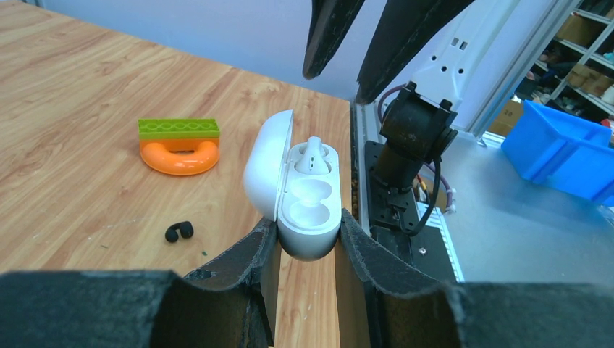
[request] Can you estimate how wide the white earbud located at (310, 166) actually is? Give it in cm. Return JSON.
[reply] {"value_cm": 1.2}
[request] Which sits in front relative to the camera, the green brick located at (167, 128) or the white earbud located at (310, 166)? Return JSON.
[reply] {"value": "white earbud"}
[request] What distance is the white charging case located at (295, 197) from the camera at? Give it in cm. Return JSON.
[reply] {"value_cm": 12.2}
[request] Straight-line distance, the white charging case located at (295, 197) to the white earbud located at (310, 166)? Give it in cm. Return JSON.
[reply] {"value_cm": 2.0}
